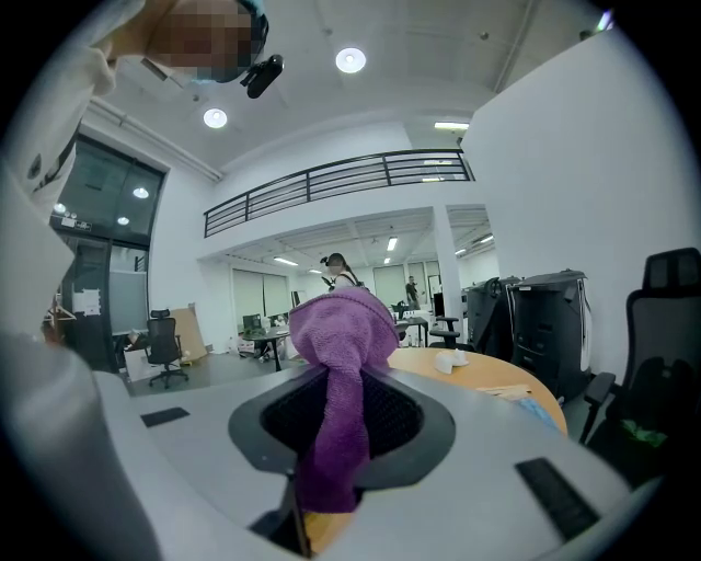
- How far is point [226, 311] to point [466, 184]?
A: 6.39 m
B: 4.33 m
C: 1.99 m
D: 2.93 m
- A: 6.39 m
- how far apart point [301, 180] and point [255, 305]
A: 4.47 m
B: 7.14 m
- A: 4.47 m
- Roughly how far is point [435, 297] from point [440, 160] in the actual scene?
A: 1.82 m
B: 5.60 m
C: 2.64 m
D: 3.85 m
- C: 2.64 m
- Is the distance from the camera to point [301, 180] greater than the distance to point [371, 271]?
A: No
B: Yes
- A: No
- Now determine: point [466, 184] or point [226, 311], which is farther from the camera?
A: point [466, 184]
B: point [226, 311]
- B: point [226, 311]
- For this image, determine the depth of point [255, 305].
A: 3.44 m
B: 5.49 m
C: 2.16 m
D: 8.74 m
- B: 5.49 m
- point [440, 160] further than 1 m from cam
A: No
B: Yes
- B: Yes
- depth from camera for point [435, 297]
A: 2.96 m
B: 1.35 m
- A: 2.96 m
